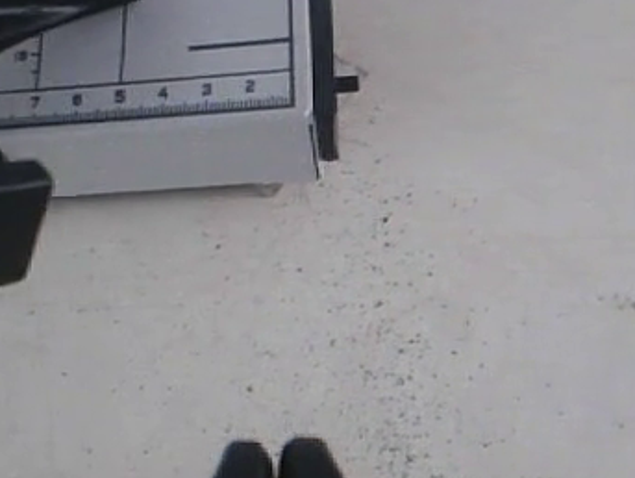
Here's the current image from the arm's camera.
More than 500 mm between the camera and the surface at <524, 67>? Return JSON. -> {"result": false}
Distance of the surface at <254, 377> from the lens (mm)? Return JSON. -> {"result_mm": 218}
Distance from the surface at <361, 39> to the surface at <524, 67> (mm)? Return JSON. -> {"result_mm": 44}
